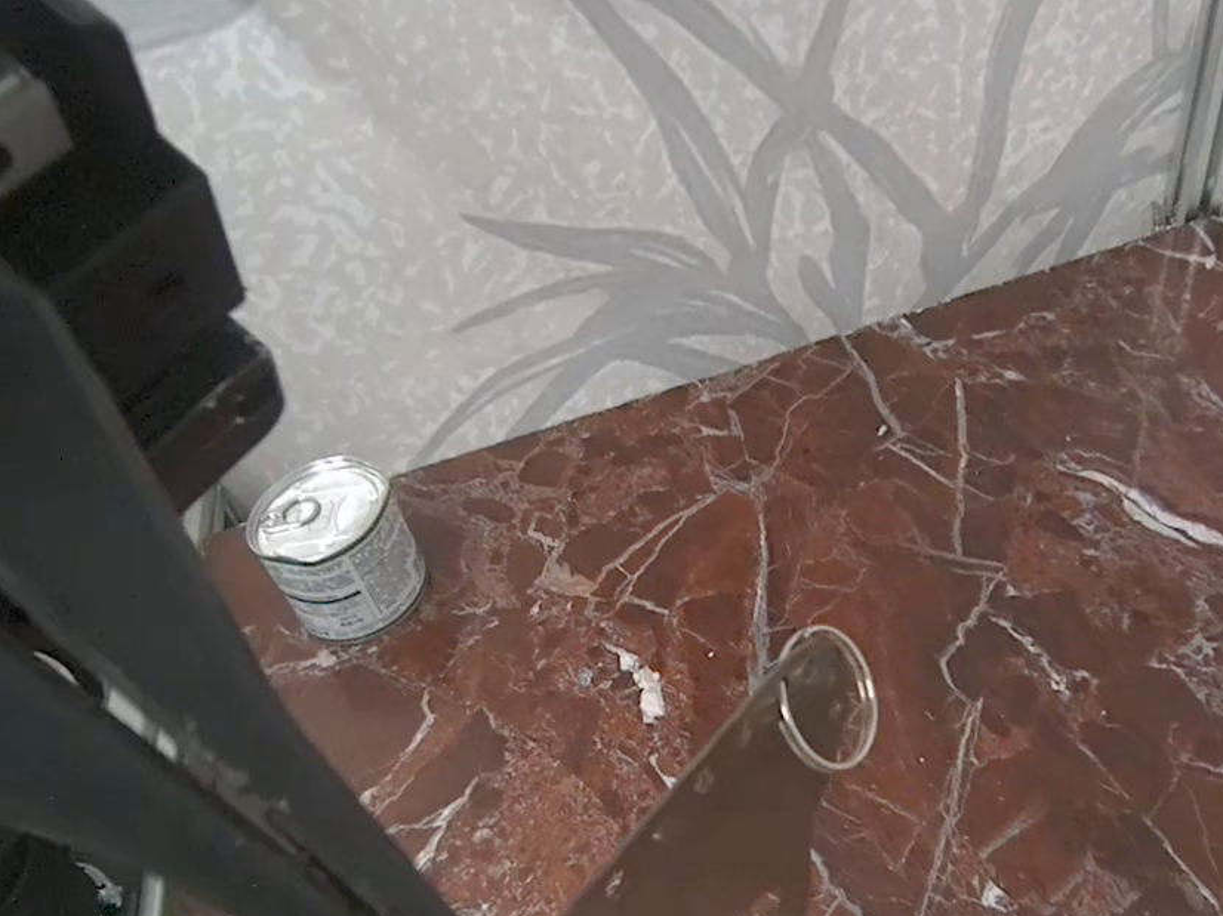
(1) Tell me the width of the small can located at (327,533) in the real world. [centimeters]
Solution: around 6.9 cm
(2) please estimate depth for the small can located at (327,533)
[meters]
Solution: around 0.517 m
